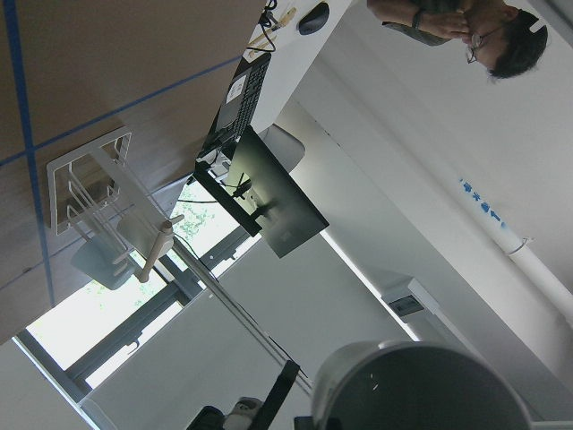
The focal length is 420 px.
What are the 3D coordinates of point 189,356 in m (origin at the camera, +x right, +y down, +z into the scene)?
(-0.568, 0.808, 2.425)

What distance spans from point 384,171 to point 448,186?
413 mm

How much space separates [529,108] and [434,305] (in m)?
1.27

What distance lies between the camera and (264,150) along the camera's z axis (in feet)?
3.32

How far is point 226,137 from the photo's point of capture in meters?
1.24

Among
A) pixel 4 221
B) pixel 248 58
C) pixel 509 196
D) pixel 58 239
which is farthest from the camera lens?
pixel 509 196

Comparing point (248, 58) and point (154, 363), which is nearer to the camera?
point (248, 58)

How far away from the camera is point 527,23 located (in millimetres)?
1287

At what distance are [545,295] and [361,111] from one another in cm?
156.2

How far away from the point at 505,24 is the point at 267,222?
97.8 cm

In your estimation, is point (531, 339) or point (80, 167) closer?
point (80, 167)

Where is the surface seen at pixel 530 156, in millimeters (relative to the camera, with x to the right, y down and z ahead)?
(1459, -366, 2489)

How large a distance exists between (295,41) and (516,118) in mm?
1789

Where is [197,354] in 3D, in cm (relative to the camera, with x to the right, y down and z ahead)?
(-52.5, 80.3, 244.2)

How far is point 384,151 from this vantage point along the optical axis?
2.48 metres

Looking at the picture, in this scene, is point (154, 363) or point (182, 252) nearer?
point (182, 252)

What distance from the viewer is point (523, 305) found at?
244.4cm

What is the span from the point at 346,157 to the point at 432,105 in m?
0.74

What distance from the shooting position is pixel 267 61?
1.12 m

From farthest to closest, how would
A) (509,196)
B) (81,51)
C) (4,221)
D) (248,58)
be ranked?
1. (509,196)
2. (248,58)
3. (4,221)
4. (81,51)

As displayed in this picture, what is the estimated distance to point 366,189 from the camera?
7.991 feet

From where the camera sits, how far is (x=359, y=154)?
2.41 m

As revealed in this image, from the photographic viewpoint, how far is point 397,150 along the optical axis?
8.267ft
